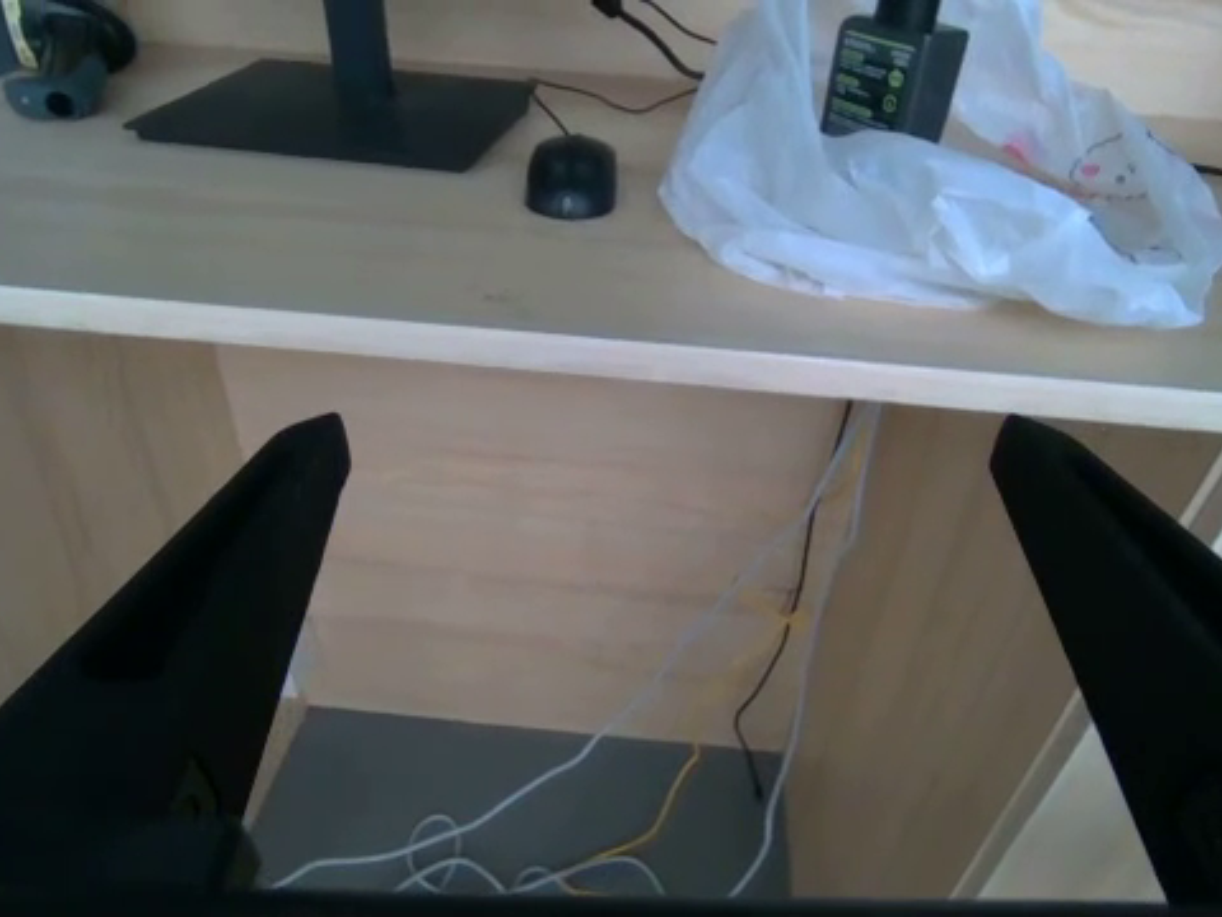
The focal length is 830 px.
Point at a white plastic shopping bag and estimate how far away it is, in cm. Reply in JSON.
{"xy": [1060, 215], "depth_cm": 31.8}
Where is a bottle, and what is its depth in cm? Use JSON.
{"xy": [897, 64], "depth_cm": 42.2}
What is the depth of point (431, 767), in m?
1.215
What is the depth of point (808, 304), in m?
0.382
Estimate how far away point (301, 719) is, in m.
1.261
